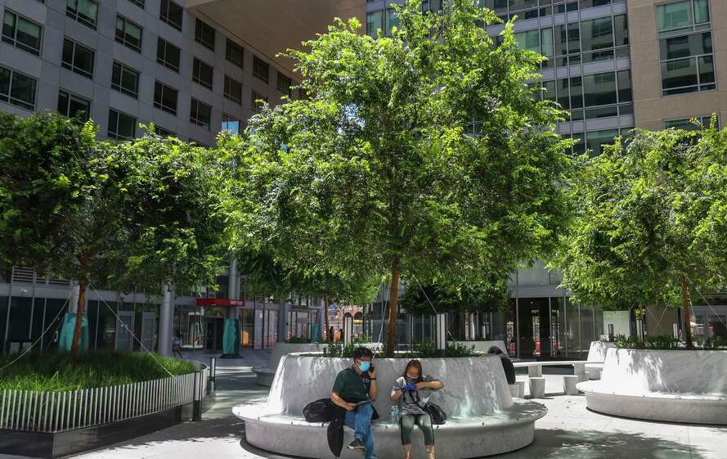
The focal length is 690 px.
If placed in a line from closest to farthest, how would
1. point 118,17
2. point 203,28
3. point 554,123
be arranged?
point 554,123 → point 118,17 → point 203,28

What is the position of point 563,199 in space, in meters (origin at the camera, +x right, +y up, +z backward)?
(3.53, 0.53, -12.10)

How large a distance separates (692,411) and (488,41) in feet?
27.3

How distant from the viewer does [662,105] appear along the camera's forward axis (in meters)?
33.0

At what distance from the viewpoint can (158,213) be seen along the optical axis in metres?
14.3

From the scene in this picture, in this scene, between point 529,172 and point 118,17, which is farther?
point 118,17

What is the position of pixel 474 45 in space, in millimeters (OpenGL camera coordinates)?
(2007, 3321, -12330)

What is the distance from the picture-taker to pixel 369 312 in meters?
41.7

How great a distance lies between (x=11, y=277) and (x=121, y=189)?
73.0 ft

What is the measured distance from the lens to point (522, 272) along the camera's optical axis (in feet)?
122

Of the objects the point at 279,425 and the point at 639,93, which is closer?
the point at 279,425

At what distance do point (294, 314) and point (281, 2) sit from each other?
94.5 ft

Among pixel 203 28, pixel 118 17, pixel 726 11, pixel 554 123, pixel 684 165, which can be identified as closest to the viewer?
pixel 554 123

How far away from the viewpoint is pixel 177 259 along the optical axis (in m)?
13.8

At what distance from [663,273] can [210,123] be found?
37.5 m

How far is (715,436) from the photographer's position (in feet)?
40.3

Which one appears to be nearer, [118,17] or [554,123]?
[554,123]

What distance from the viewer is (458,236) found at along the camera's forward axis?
10.5m

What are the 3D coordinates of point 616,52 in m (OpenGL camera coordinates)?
(12.99, 9.08, -34.77)

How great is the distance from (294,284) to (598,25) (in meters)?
21.7

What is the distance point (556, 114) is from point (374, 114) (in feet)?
11.5

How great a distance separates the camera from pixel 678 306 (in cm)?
3081

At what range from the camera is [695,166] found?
633 inches
